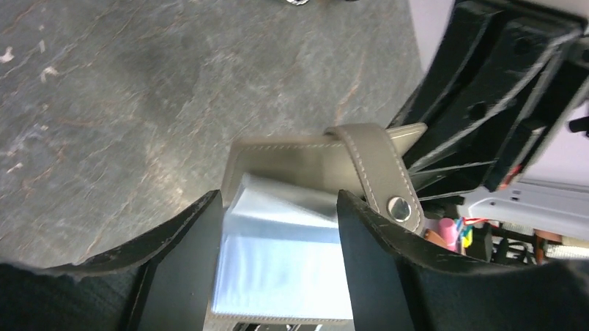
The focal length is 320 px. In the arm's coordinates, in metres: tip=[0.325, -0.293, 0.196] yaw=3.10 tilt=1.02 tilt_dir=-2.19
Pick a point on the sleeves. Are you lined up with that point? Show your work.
Sleeves: at (283, 258)
Where the gripper would land if lowered vertically: (279, 195)
Gap right in the picture ≈ 0.025 m
Gap up in the picture ≈ -0.045 m
Picture right, in the arm's axes = (cos(yaw), sin(yaw)) = (cos(3.10), sin(3.10)) = (-0.999, 0.042)
Picture up, in the arm's axes = (-sin(yaw), cos(yaw)) = (-0.042, -0.999)
Move = gap right × picture right + gap up × picture up = 0.025 × (-0.999, 0.042) + (-0.045) × (-0.042, -0.999) = (-0.023, 0.046) m
Target = tip + move = (0.325, -0.293) + (-0.023, 0.046) = (0.302, -0.247) m
Length of the move = √((-0.023)² + 0.046²) = 0.051 m
Lined up (within 0.02 m)? 0.051 ≥ 0.02, so no
